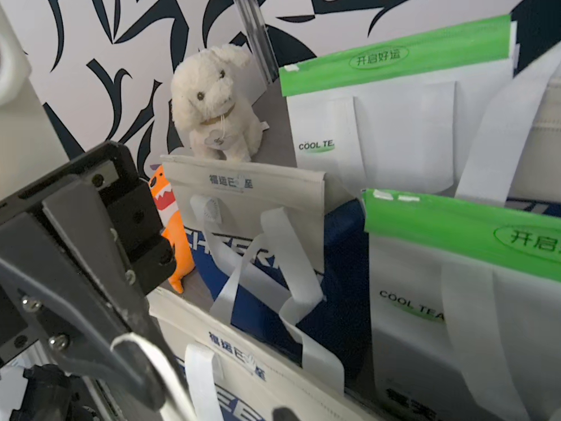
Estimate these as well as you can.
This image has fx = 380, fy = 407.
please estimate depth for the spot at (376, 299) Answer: 12.9 in.
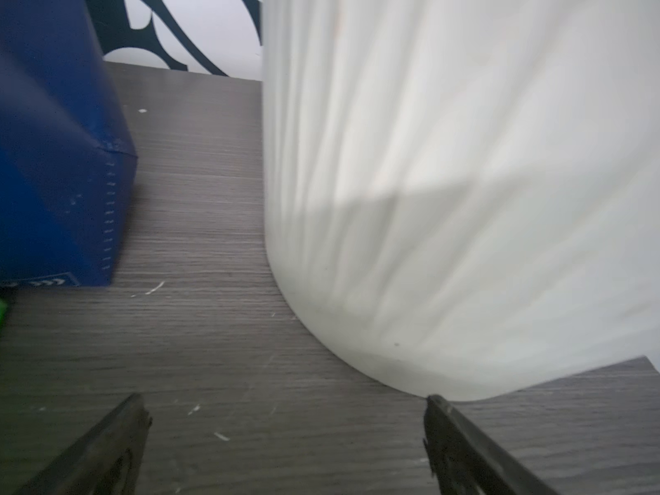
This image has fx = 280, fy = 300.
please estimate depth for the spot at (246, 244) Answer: 7.6 in.
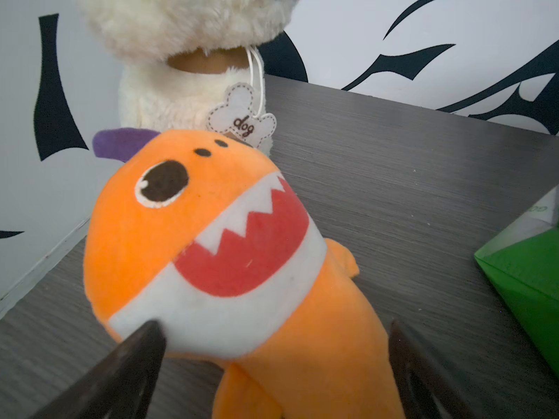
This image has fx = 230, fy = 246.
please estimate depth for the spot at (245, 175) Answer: 3.8 in.
